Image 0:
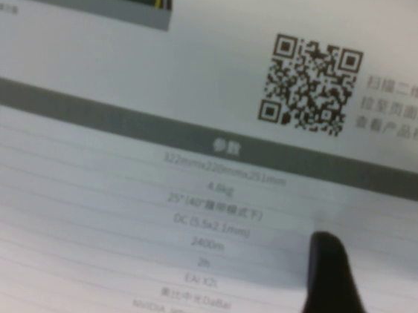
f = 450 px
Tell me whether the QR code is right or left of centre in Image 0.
Right

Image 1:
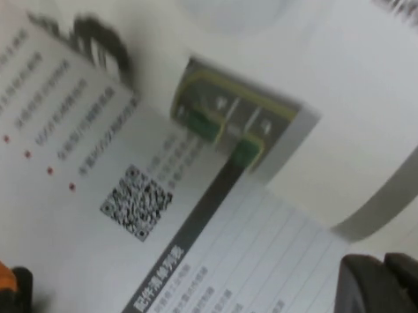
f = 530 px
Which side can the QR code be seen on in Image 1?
Left

